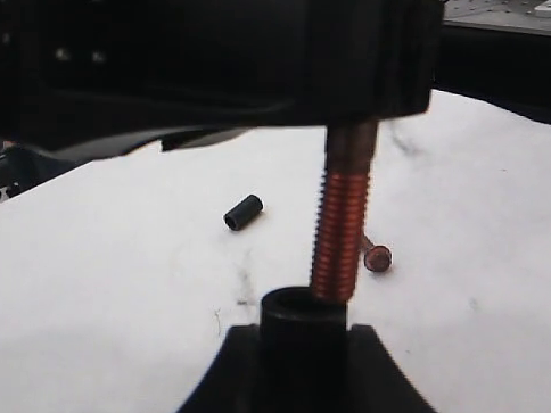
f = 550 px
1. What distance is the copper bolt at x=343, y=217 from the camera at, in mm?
approx. 106 mm
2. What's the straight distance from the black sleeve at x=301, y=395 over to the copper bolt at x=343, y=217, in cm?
approx. 3.4 cm
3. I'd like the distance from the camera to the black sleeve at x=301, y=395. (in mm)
approx. 105 mm
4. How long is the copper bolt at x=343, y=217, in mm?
approx. 35 mm
